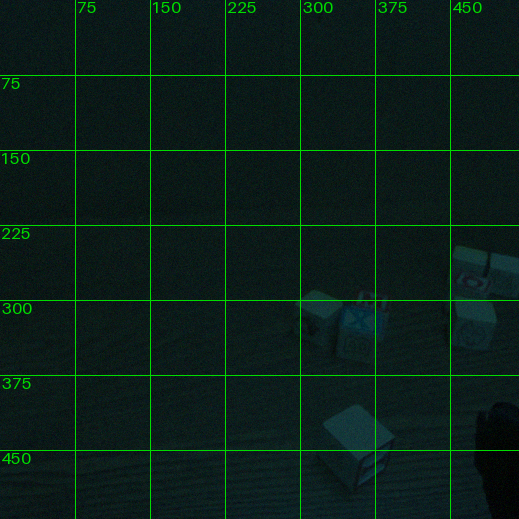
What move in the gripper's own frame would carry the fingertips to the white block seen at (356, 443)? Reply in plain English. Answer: Getting the fingertips onto the white block seen at (356, 443) requires moving 0.070 meters to the right, 0.138 meters down and 0.122 meters forward.
